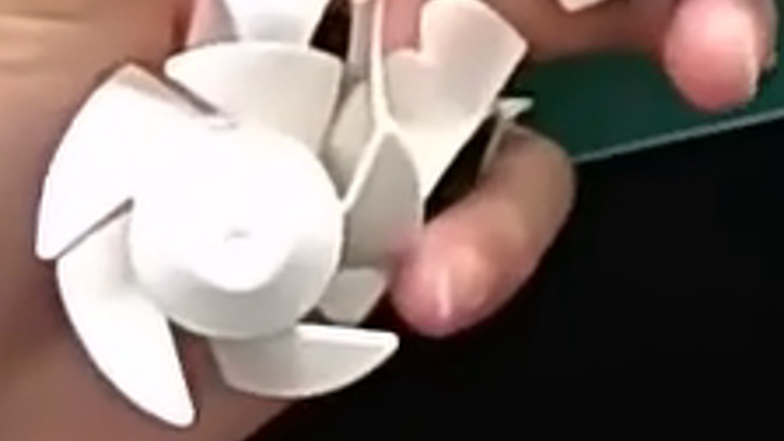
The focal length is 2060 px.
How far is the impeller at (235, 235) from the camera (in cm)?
24.4
